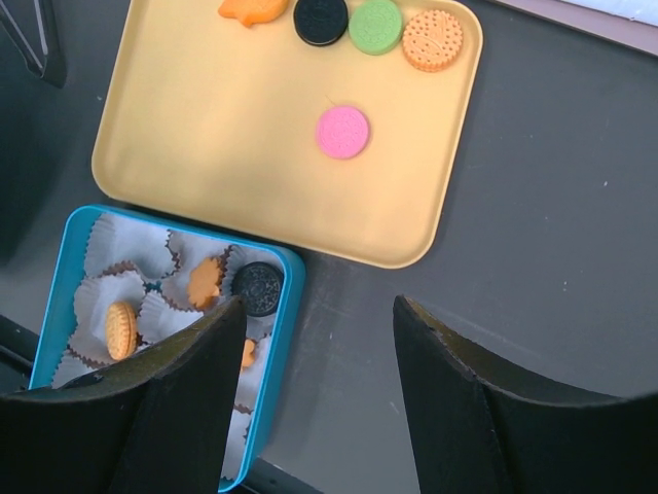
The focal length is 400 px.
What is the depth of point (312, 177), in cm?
34.3
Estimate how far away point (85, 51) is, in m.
0.378
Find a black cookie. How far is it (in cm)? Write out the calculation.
Location: (321, 20)
Edges: (294, 23), (348, 23)
Size in the image = 348 − 294 = 54 px
True size ≈ 4.5 cm
Distance = focal length × true size ÷ size in the image = 400 × 4.5 ÷ 54 = 33.3 cm
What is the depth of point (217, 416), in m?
0.108
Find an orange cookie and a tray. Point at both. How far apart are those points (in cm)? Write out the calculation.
Orange cookie: at (433, 38), depth ≈ 32.3 cm
Tray: at (216, 103), depth ≈ 35.7 cm
Offset across the image ≈ 18.9 cm
Depth offset = 35.7 − 32.3 = 3.4 cm
Straight-line distance = √(offset across the image² + depth offset²) = √(18.9² + 3.4²) = 19.2 cm
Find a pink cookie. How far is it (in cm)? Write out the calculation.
Location: (343, 129)
Edges: (316, 132), (368, 132)
Size in the image = 368 − 316 = 52 px
True size ≈ 4.4 cm
Distance = focal length × true size ÷ size in the image = 400 × 4.4 ÷ 52 = 33.8 cm
